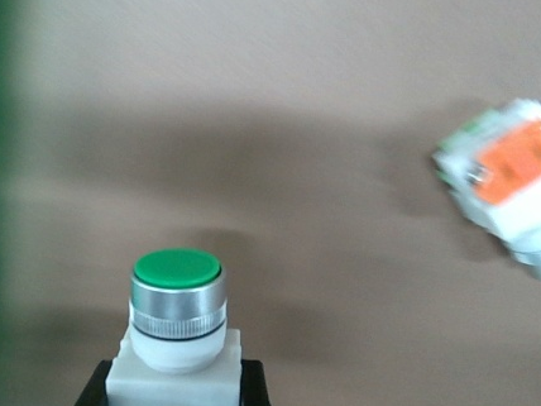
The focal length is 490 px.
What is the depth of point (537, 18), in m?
0.179
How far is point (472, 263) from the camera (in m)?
0.206
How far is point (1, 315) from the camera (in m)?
0.211
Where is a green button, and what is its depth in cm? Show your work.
Pixel: (175, 267)
Endpoints: (134, 268), (220, 268)
Size in pixels = 220 - 134 = 86 px
Physical size ≈ 2.4 cm
Depth = focal length · physical size / size in pixels = 490 · 2.4 / 86 = 13.7 cm
